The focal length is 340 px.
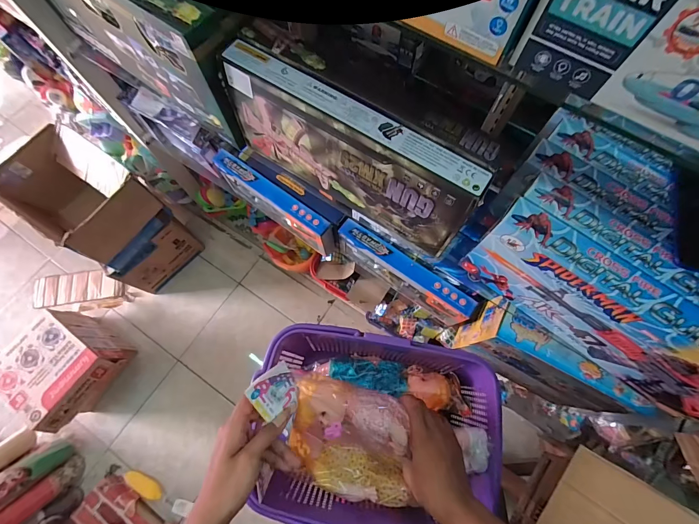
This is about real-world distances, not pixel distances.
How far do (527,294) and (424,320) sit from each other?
2.251ft

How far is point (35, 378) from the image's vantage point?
1076mm

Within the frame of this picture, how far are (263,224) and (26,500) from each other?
115.5cm

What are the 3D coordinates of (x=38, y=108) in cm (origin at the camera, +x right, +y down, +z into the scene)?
(-146.2, -72.3, 159.0)

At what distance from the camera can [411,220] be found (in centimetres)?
55.2

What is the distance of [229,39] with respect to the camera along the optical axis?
508 millimetres

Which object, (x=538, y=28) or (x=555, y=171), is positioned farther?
(x=555, y=171)

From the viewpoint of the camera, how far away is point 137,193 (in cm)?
106.0

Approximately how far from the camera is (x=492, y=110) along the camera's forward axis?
63.1 centimetres

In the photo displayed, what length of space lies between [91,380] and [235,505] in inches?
40.69

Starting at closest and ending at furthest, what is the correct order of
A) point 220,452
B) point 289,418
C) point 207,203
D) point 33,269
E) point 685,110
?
point 685,110, point 220,452, point 289,418, point 207,203, point 33,269

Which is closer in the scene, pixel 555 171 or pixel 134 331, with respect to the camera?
pixel 555 171

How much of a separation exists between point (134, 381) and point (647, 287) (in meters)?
1.605

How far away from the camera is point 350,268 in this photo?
3.735ft

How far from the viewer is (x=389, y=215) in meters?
0.580

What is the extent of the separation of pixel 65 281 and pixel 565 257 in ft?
5.922

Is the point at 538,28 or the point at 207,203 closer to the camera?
the point at 538,28

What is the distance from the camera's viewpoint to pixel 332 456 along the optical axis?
587 mm

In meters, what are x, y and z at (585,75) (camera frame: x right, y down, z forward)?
(0.158, -0.125, 0.226)

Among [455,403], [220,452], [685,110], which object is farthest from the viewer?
[455,403]

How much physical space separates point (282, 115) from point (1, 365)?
4.144 ft

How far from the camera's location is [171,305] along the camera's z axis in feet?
4.722

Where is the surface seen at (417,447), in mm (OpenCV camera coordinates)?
(96, 263, 479)
